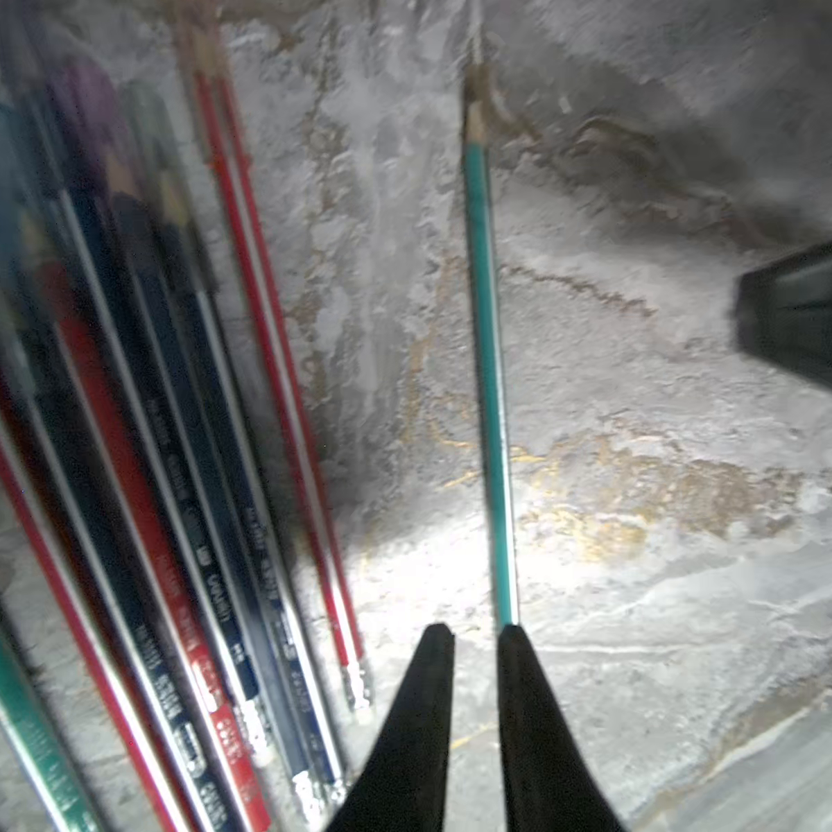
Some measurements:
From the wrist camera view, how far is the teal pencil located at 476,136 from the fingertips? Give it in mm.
132
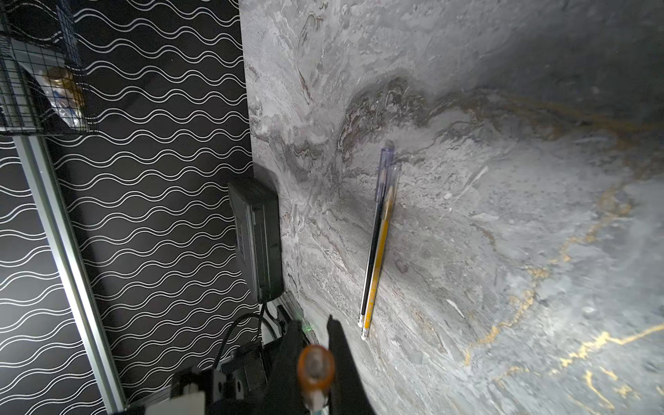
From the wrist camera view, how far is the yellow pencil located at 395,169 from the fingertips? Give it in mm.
149
